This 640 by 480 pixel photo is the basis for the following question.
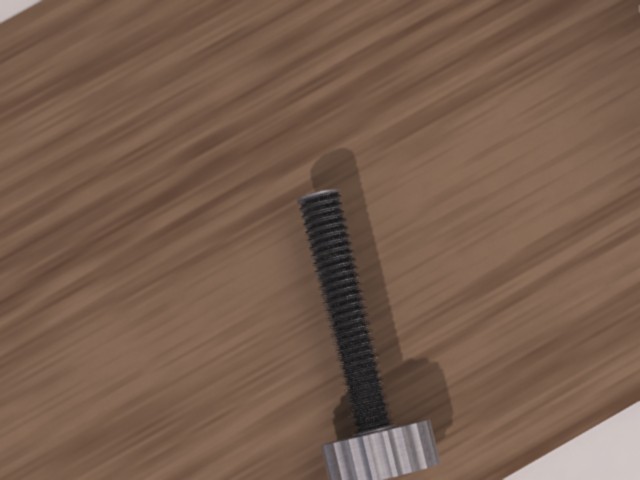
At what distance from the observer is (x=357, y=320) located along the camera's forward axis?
57.9 cm

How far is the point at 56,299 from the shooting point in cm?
60.2

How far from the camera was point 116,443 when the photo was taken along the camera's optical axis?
23.53 inches

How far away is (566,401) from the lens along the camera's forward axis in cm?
60.0

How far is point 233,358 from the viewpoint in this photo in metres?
0.60

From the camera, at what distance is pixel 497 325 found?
1.976 feet

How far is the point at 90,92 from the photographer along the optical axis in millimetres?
610

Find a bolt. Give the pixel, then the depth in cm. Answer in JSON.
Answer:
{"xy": [375, 432], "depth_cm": 57.2}

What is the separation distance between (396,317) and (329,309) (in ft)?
0.11

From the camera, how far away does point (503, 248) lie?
23.82 inches

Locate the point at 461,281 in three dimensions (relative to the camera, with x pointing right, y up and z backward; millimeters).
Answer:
(50, -15, -604)

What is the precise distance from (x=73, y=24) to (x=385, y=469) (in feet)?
0.64

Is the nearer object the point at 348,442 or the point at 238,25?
the point at 348,442

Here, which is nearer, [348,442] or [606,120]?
[348,442]

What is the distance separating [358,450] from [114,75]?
162 millimetres

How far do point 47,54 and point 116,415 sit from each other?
5.18 inches

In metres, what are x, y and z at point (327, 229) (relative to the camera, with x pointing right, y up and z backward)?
(0.003, 0.004, -0.580)
